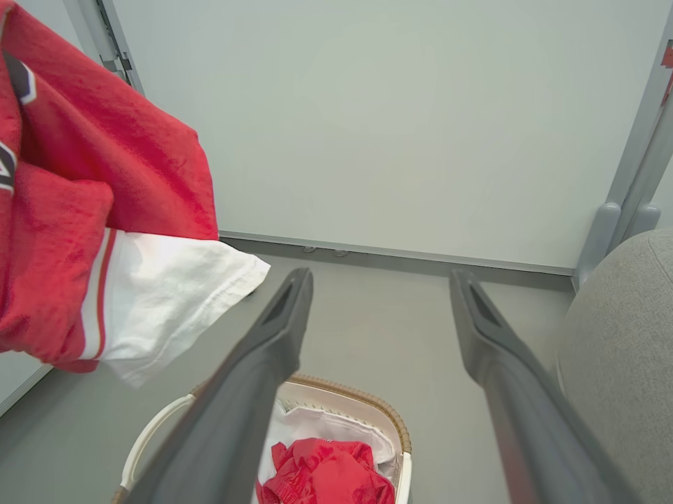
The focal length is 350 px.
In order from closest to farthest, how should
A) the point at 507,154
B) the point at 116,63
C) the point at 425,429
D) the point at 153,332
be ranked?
the point at 153,332
the point at 425,429
the point at 507,154
the point at 116,63

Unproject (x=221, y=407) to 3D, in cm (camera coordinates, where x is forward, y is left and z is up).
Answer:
(6.8, 2.2, -3.0)

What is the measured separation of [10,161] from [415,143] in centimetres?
58.4

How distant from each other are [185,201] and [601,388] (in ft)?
1.38

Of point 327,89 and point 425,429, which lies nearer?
point 425,429

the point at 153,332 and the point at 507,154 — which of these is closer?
the point at 153,332

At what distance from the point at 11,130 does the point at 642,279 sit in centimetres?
49.7

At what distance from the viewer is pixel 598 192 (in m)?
0.58

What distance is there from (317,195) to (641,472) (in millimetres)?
677

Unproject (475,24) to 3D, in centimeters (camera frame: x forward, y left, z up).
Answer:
(50.5, -21.4, 35.2)

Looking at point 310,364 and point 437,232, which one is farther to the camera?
point 437,232

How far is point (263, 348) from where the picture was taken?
0.08 metres

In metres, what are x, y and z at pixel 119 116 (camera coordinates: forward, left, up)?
(0.210, 0.127, 0.080)

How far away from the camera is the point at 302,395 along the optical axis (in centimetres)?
47.0

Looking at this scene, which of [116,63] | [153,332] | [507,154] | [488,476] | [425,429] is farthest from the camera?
[116,63]

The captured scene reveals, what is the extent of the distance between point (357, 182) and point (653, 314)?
0.55 metres

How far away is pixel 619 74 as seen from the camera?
18.69 inches

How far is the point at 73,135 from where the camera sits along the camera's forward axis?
0.19m

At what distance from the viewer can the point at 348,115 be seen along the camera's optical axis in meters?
0.65

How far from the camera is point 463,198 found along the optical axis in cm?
66.9

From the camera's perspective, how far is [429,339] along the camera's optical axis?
2.194 ft

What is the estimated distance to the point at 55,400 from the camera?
668 millimetres

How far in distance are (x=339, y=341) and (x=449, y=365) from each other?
0.22 metres
